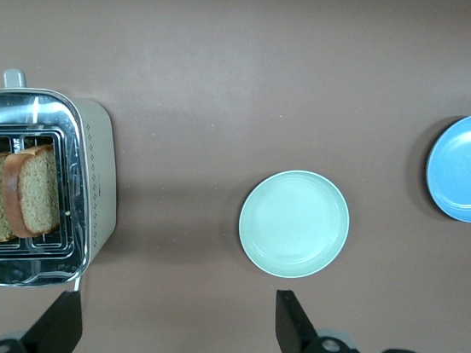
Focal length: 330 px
Operator: Is the toaster lost if only the right half of the frame is kept?
A) no
B) yes
Robot: B
Operator: Would turning the camera left swing it toward or away from the toaster?
A) toward
B) away from
Robot: A
